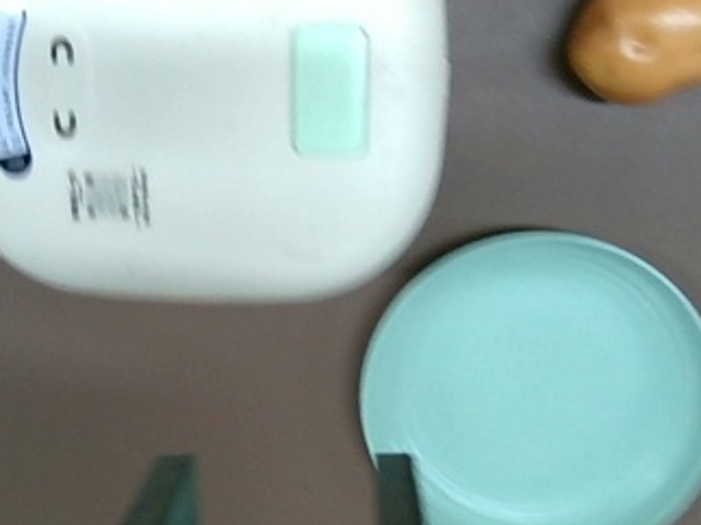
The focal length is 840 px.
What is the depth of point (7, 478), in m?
0.520
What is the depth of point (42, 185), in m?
0.299
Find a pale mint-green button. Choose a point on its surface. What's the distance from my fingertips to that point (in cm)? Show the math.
Where the fingertips would meet: pixel (291, 477), depth ~ 15.5 cm
Pale mint-green button: pixel (326, 48), depth ~ 28.1 cm
Ahead = object depth - fingertip depth = 28.1 - 15.5 = 12.6 cm
Right of the fingertips ~ 0.4 cm
Down from the fingertips ~ -10.1 cm
Total distance = sqrt(ahead**2 + right**2 + down**2) = sqrt(12.6**2 + 0.4**2 + (-10.1)**2) = 16.2 cm
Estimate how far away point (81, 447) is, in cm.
51.3
